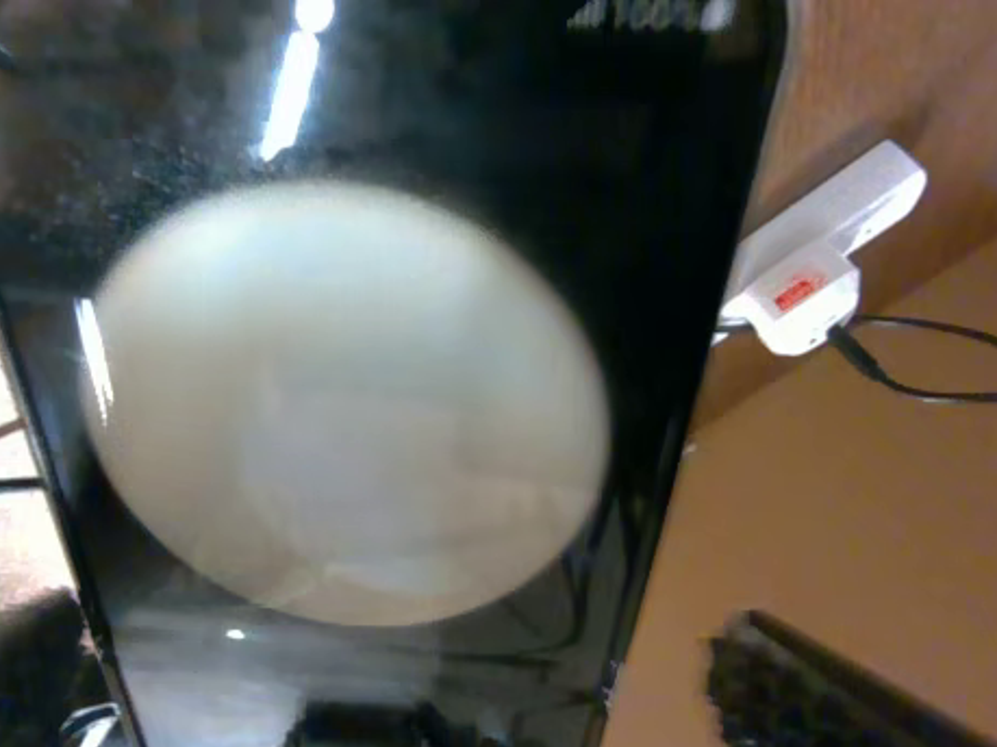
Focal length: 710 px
**Question:** Report fingertip-to-white adapter seen at (x=793, y=279) range.
**Answer:** 32.2cm

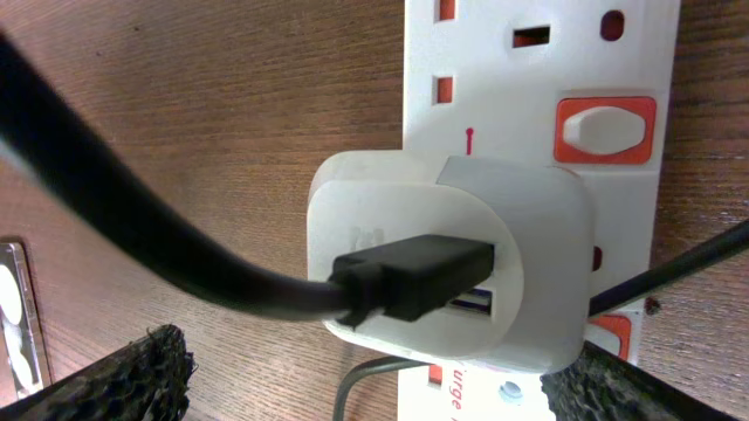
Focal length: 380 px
**Question:** Report fingertip-to-white adapter seen at (x=391, y=197) range.
**Answer:** 4.0cm

